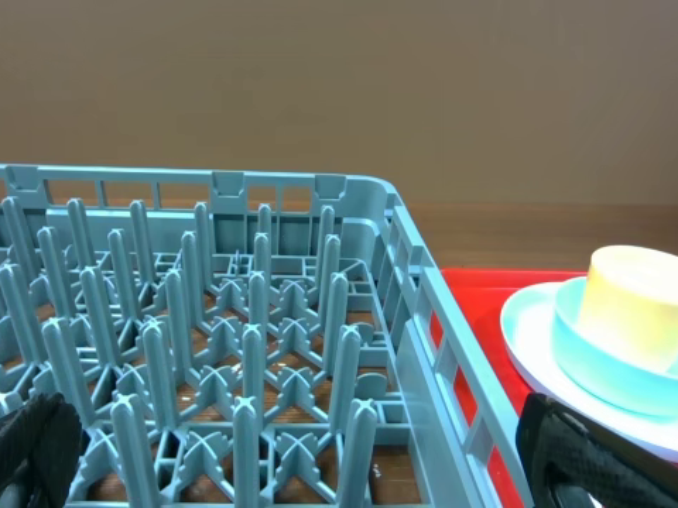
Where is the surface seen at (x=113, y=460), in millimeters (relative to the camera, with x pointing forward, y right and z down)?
(234, -121, 111)

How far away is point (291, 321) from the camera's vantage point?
0.357 m

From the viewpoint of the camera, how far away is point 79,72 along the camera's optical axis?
19.88 inches

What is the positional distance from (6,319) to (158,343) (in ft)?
0.576

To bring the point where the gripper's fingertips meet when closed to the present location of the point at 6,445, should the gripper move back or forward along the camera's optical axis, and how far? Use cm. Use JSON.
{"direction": "back", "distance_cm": 2.6}

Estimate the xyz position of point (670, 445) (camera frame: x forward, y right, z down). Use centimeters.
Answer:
(30.6, 20.8, 12.1)

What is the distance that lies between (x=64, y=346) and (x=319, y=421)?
0.157 m

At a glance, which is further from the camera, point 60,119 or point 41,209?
point 60,119

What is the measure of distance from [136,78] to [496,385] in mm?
509

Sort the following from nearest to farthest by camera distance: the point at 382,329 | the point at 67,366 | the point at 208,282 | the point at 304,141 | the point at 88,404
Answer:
the point at 67,366, the point at 88,404, the point at 382,329, the point at 208,282, the point at 304,141

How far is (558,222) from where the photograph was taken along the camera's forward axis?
62.3cm

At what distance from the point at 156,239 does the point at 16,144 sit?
0.278 metres

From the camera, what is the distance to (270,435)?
272 millimetres

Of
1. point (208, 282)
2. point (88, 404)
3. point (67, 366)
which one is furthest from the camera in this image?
point (208, 282)

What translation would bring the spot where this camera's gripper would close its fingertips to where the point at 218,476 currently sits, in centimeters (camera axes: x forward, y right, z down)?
(14.5, -5.5, 8.5)

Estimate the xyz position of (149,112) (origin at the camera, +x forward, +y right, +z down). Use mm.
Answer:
(537, -231, -173)

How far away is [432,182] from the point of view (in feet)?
2.080

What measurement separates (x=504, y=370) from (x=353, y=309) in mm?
129

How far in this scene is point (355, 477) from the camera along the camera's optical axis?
0.221 m

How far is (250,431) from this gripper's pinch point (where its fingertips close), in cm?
11.5

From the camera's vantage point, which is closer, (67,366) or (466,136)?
(67,366)

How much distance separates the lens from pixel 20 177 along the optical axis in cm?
39.6

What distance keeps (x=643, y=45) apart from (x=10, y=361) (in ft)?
2.412

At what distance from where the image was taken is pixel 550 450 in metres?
0.087

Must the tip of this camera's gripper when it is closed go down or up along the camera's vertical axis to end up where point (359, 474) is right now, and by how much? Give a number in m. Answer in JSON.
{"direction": "down", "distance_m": 0.072}

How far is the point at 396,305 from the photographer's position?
360mm
